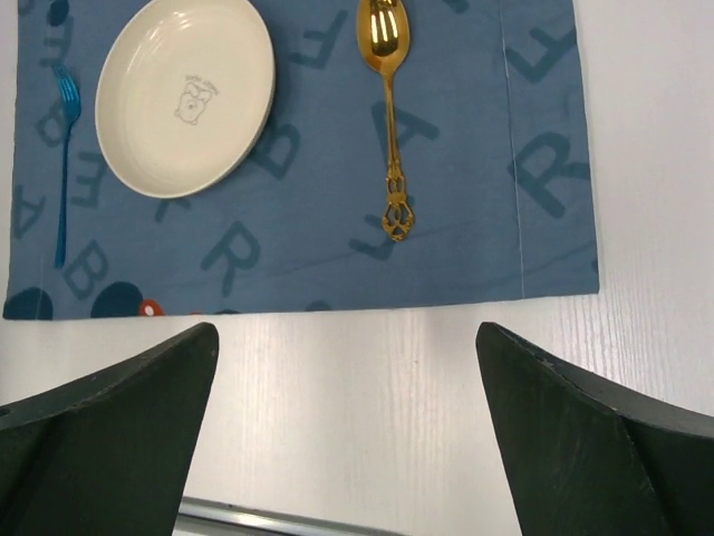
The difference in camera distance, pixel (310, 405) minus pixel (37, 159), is -119 mm.
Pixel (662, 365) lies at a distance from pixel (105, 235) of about 493 mm.
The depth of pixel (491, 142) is 329 mm.
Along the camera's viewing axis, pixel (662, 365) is 285 mm out.
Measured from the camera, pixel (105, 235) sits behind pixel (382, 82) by 81 mm.
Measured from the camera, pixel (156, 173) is 420 mm away.
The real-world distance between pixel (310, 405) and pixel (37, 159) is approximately 413 mm.
